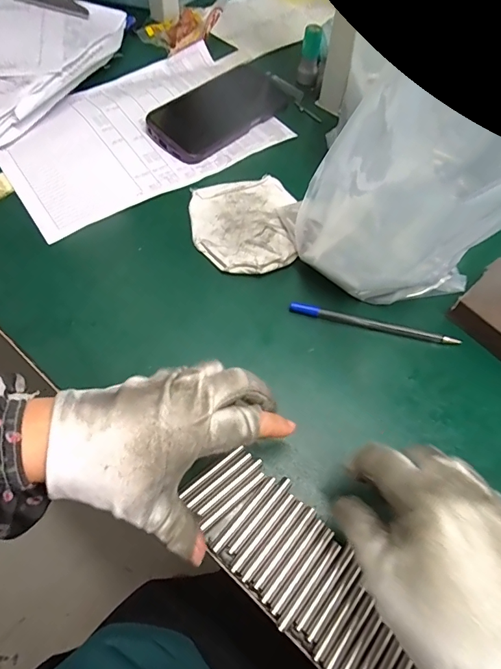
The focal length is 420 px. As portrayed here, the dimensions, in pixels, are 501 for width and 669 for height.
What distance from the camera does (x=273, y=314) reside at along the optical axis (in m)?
0.36

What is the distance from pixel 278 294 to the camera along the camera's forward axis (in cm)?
37.0

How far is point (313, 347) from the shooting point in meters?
0.34

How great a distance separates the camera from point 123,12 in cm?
58.5

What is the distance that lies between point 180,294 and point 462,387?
0.24 m

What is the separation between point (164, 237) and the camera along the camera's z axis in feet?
1.29

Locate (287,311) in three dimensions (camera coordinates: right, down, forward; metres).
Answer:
(0.032, -0.020, 0.359)

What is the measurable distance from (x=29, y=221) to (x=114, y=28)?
0.35 metres

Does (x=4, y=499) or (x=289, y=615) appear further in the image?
(x=289, y=615)

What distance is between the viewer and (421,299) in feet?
1.24

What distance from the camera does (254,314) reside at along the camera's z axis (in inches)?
14.02

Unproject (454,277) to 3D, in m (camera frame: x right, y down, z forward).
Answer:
(0.186, -0.052, 0.383)

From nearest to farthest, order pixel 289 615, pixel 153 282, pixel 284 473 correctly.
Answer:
pixel 289 615 < pixel 284 473 < pixel 153 282

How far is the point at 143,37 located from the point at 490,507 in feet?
2.22

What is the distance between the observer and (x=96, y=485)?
212 millimetres

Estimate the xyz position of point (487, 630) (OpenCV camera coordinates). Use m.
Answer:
(0.086, 0.107, 0.152)

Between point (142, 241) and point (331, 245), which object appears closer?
point (331, 245)

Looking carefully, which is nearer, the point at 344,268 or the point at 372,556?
the point at 372,556

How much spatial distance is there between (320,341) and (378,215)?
0.11 m

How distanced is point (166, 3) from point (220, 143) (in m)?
0.30

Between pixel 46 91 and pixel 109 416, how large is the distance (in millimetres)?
433

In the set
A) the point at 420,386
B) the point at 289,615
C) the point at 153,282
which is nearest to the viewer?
the point at 289,615

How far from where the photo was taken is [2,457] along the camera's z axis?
0.657ft
